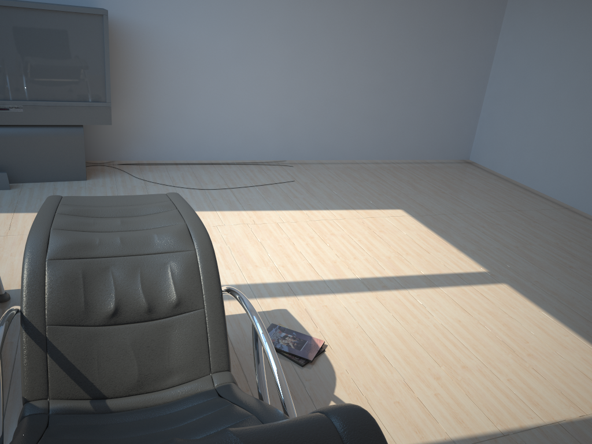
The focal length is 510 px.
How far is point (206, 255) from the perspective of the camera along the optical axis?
2.09 meters

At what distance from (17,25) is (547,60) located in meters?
5.08

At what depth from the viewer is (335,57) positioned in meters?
5.48

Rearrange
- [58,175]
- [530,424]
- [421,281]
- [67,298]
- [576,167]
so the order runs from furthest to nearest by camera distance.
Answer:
[576,167] → [58,175] → [421,281] → [530,424] → [67,298]

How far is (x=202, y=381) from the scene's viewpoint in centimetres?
183

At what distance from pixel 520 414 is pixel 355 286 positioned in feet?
4.11

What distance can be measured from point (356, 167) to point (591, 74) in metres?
2.50

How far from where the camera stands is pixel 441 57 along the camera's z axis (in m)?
5.94

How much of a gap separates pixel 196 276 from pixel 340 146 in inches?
164

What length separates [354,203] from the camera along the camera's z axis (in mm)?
4802

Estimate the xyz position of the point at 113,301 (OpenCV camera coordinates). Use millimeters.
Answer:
(-673, 293, 1892)

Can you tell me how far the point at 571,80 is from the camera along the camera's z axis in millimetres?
5213

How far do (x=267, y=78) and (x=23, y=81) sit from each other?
7.43ft

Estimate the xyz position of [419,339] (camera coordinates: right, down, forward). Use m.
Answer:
(0.69, 0.65, 2.86)

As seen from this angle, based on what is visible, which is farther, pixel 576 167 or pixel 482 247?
pixel 576 167

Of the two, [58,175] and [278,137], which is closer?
[58,175]

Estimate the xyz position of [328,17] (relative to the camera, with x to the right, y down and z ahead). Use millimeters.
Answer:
(331, -2105, 5281)

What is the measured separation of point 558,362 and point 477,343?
430 mm

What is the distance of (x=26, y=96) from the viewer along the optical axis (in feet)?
13.8

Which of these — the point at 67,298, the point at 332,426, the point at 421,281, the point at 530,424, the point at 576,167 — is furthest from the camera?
the point at 576,167

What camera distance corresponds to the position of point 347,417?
0.93m

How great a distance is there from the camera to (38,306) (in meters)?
1.79
